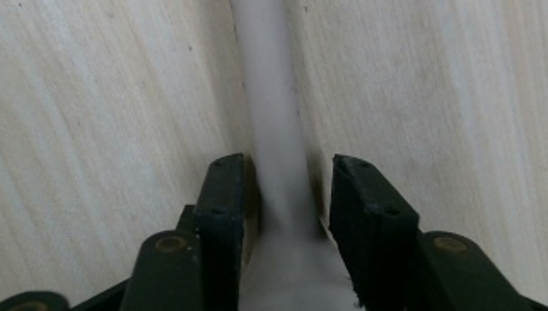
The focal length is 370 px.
the spot at pixel (52, 93) depth (from camera): 10.1 cm.
the spot at pixel (516, 41) depth (from camera): 11.7 cm.
the spot at pixel (118, 139) depth (from camera): 10.6 cm.
the spot at pixel (393, 202) depth (from camera): 7.6 cm.
the spot at pixel (398, 53) depth (from camera): 11.2 cm.
the spot at pixel (277, 216) depth (from camera): 9.2 cm.
